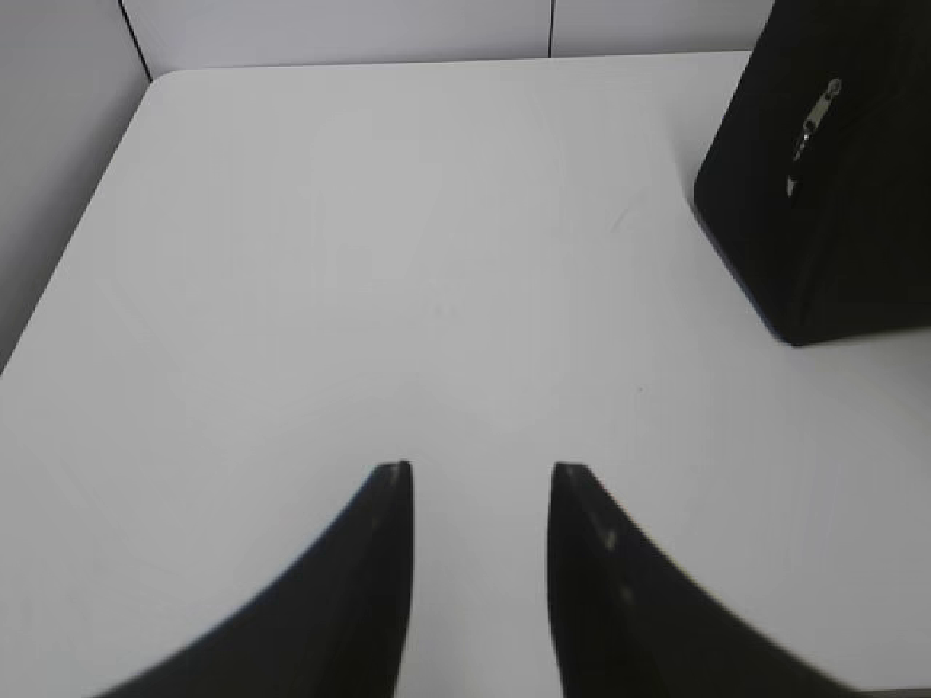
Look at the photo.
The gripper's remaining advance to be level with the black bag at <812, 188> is 29.3 cm.
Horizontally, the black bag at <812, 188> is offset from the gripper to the right.
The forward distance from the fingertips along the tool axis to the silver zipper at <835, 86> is 28.9 cm.
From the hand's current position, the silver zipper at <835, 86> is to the right.
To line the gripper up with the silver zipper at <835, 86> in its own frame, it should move 18.4 cm to the right and 5.7 cm up.
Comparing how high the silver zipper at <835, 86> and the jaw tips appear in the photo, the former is higher.
